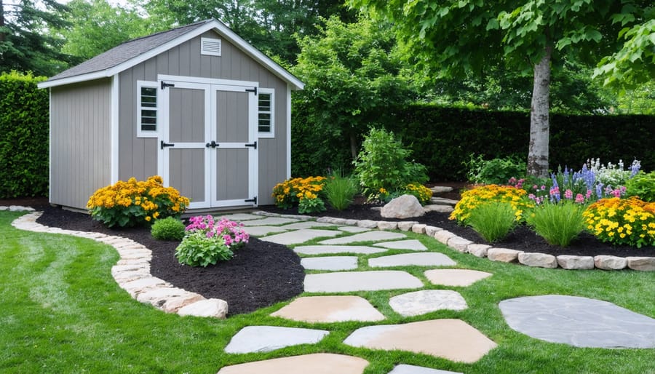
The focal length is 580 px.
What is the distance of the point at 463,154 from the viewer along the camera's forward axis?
37.2 feet

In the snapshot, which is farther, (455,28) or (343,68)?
(343,68)

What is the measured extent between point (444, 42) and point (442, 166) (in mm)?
3483

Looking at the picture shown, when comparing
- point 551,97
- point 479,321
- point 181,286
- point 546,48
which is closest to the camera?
point 479,321

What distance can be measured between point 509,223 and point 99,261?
143 inches

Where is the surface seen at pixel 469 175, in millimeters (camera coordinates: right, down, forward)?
(2541, -203, 10492)

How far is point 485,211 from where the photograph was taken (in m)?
5.54

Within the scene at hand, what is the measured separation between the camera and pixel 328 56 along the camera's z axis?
12.8 metres

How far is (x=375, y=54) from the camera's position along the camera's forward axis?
41.7ft

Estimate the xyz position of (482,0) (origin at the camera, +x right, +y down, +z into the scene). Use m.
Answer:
(1.86, -2.23, 6.98)

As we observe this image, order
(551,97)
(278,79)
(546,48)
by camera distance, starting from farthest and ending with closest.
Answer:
(551,97) → (278,79) → (546,48)

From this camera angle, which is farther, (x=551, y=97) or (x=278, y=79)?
(x=551, y=97)

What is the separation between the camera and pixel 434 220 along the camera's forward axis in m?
7.07

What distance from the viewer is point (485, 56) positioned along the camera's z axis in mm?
8555

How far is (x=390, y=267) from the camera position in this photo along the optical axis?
4703mm

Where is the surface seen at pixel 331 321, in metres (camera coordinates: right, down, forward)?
(0.02, 0.74, 3.24)

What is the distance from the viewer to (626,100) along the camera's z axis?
19625 mm

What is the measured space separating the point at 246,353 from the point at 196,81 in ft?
20.1

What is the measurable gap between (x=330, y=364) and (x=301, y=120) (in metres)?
8.58

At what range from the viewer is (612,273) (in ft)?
15.1

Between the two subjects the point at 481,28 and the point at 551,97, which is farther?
the point at 551,97

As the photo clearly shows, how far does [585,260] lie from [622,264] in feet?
0.92

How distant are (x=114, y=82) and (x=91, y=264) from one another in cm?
354
